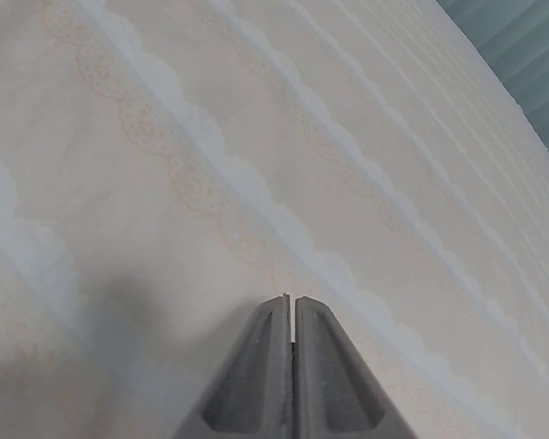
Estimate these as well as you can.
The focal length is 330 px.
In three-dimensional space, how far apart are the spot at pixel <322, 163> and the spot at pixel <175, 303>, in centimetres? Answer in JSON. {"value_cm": 10.1}
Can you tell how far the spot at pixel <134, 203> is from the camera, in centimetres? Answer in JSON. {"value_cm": 10.7}
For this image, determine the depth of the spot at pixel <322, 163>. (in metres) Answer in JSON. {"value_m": 0.167}
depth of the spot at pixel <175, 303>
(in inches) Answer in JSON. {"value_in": 4.1}
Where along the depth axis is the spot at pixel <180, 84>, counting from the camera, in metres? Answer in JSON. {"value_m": 0.132}
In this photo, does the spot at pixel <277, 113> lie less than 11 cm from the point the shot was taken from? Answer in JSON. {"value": false}
